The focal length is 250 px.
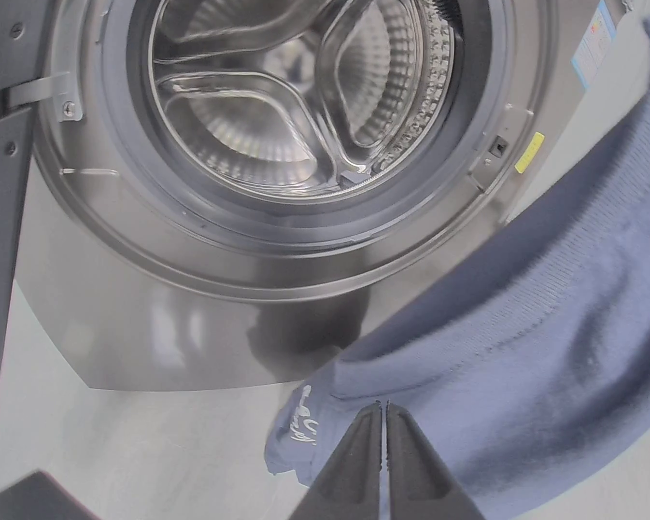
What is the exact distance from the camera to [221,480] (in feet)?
0.91

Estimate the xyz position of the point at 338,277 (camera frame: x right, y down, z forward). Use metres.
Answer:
(0.014, 0.019, 0.278)

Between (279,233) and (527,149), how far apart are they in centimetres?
29.0

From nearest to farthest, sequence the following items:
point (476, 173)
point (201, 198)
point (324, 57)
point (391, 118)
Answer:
1. point (201, 198)
2. point (476, 173)
3. point (324, 57)
4. point (391, 118)

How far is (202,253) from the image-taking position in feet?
0.71

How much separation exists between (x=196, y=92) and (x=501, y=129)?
44.9 centimetres

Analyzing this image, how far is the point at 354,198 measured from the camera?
0.29 meters

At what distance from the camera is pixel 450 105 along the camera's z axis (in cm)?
22.0

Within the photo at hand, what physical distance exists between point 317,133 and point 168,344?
0.41m

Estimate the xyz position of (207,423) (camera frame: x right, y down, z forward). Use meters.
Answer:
(-0.194, 0.249, 0.339)

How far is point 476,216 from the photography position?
268mm

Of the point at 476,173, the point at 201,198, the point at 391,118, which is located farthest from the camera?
the point at 391,118

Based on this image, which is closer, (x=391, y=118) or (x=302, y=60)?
(x=302, y=60)

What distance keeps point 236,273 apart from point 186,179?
3.75 inches

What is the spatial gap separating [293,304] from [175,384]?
24.0cm

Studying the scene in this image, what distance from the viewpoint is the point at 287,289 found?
0.889 ft

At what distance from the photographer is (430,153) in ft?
0.80

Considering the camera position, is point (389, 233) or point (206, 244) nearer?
point (206, 244)

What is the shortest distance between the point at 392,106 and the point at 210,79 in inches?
13.15

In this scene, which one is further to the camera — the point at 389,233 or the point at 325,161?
the point at 325,161

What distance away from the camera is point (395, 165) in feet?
0.94

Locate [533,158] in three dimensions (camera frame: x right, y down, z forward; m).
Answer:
(0.245, -0.130, 0.224)

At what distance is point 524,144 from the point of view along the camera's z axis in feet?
0.69
